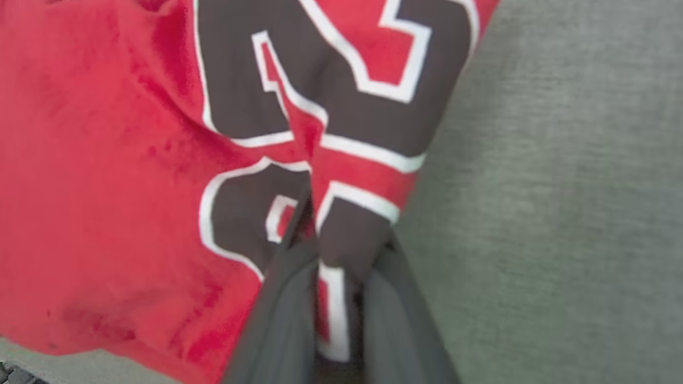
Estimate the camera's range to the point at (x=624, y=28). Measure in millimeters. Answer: 114 millimeters
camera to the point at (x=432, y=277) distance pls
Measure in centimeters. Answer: 13.3 centimeters
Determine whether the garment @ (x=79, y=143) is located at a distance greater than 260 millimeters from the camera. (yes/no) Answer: no
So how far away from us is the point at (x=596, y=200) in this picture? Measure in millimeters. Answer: 117 millimeters
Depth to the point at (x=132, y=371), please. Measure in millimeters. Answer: 190 millimeters
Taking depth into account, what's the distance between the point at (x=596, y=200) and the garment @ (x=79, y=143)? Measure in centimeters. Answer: 17.2 centimeters
